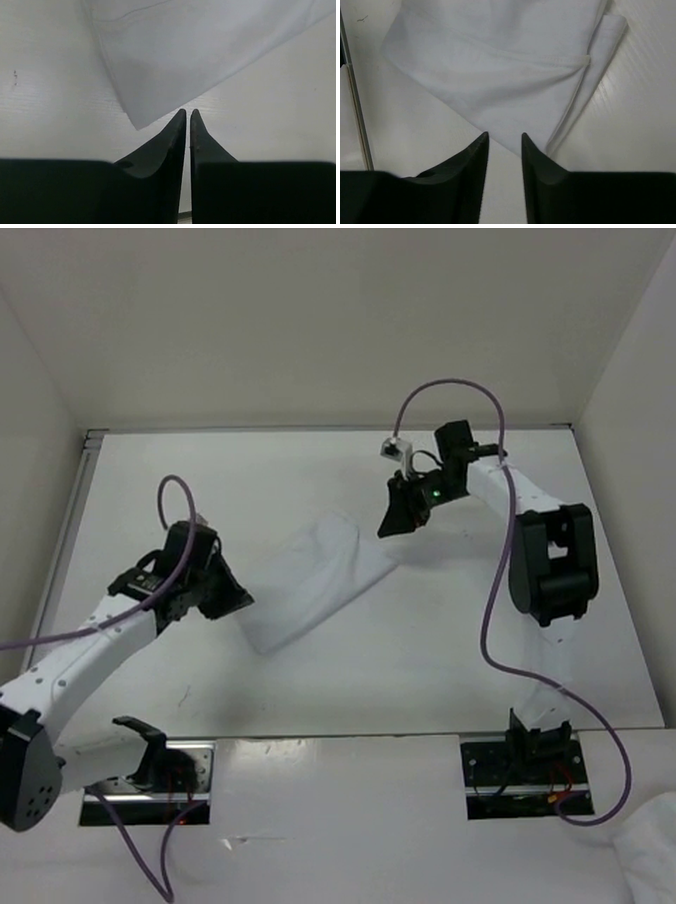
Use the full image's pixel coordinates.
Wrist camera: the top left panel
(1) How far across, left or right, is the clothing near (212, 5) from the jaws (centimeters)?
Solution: Best guess: 1.8 centimeters right.
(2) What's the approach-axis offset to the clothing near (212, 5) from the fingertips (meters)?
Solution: I'd say 0.139 meters.
